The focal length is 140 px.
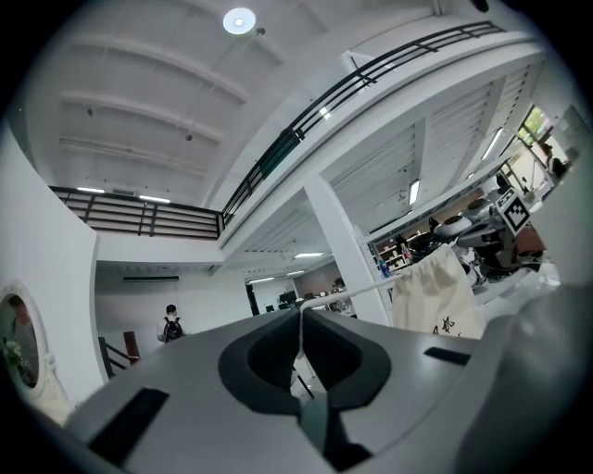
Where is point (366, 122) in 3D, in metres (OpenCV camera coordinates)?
(0.640, -1.110, 1.028)

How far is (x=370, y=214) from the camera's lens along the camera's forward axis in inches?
133.65

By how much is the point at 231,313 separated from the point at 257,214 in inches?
114.82

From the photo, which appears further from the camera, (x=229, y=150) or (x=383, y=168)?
(x=229, y=150)

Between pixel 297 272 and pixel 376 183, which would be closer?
pixel 376 183

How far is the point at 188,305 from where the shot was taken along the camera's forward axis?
100.22 inches

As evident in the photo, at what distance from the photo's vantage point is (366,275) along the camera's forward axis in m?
1.03

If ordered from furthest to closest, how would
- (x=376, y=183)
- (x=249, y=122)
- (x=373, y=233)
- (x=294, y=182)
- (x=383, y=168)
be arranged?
(x=249, y=122)
(x=376, y=183)
(x=383, y=168)
(x=294, y=182)
(x=373, y=233)

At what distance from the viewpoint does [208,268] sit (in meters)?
3.36

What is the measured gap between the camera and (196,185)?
437.3 cm

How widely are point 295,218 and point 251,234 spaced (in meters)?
0.90

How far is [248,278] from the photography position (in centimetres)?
508.4

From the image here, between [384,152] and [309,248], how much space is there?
358.6cm

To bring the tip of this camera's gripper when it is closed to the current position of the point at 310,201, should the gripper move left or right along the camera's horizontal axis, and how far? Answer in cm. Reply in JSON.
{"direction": "right", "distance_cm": 11.2}

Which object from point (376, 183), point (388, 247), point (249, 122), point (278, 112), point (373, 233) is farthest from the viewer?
point (388, 247)

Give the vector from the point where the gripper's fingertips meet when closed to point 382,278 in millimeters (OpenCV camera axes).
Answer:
(693, 279, 950)

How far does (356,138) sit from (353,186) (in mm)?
1121

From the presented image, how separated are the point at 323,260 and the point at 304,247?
1.93 m

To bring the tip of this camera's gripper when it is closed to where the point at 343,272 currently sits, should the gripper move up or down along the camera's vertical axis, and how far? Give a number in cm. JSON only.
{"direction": "down", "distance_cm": 23.5}

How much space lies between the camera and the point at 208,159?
3.79 meters

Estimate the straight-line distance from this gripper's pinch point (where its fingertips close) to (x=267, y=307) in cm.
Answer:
680.6

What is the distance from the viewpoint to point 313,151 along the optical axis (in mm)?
1390

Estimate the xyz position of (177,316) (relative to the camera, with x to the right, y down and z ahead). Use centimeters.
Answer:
(-265.4, 169.0, 225.0)

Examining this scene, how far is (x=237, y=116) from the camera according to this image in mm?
2907

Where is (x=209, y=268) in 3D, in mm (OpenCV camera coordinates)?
(-2406, 786, 3372)

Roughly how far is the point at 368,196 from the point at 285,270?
4.69 m
